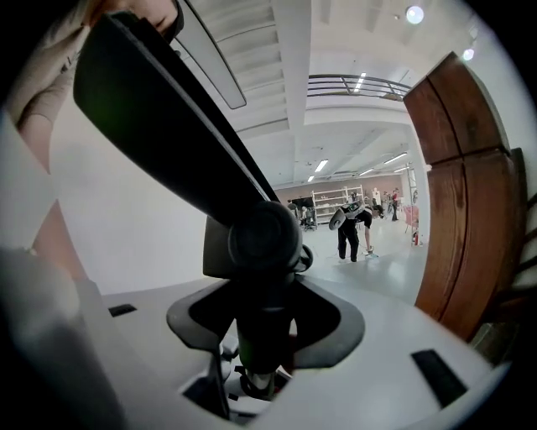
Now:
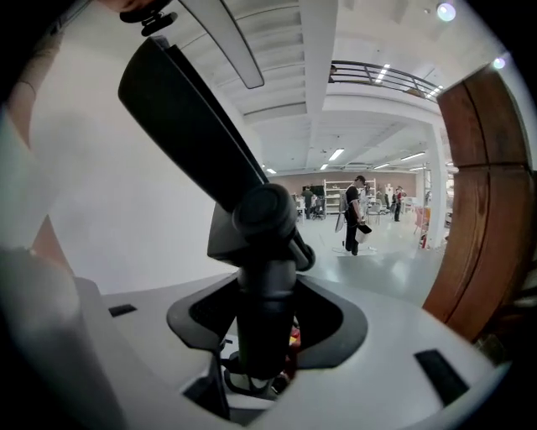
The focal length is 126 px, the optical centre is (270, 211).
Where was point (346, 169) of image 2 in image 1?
[333, 178]
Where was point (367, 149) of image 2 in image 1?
[350, 157]
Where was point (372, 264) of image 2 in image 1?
[368, 269]
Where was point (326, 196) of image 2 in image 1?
[316, 206]
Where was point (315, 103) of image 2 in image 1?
[296, 119]
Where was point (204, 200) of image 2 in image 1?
[192, 221]
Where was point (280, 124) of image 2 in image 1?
[265, 141]
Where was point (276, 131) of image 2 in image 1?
[261, 148]
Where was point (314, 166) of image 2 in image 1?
[301, 179]
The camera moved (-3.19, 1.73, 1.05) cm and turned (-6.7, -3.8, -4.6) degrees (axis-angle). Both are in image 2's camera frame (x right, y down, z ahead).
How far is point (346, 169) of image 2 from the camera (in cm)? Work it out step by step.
Same point in image 1: (333, 178)
Lens distortion: too large to triangulate
Estimated depth: about 535.0 cm
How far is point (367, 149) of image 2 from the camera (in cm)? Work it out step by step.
Same point in image 1: (350, 157)
Lens distortion: too large to triangulate
Estimated depth: about 331.7 cm
